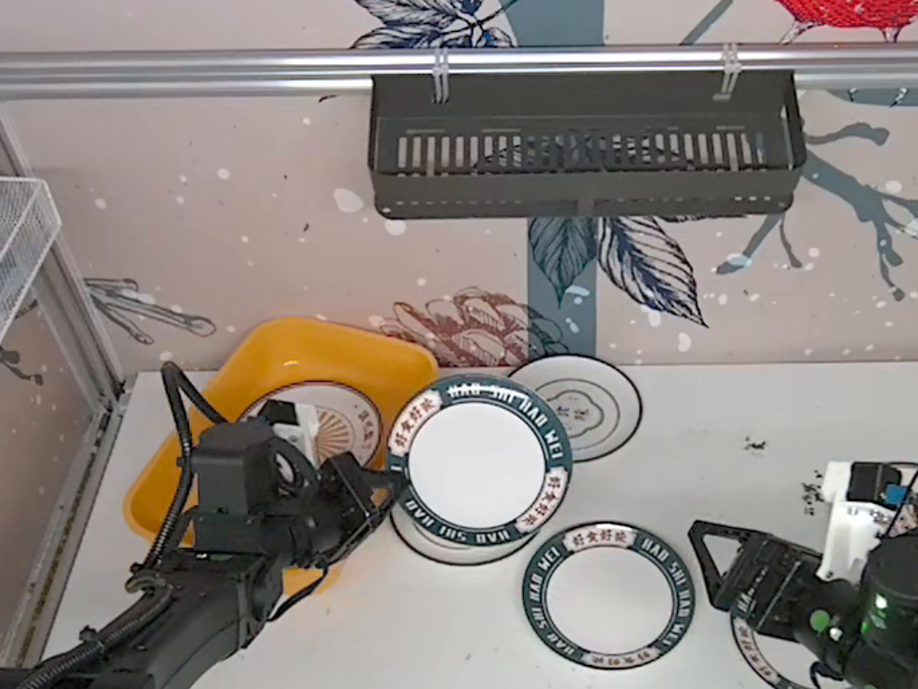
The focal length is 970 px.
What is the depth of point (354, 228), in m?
1.11
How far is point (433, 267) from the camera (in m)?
1.15
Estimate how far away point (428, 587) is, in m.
1.03
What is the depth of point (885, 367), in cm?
122.8
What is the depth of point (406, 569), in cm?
104.6
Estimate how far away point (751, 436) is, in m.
1.16
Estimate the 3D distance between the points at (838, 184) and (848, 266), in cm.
11.9
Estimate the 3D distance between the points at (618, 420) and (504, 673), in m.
0.35
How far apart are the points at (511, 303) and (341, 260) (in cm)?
21.1
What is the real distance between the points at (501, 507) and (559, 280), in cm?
36.6
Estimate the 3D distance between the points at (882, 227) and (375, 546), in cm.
67.9
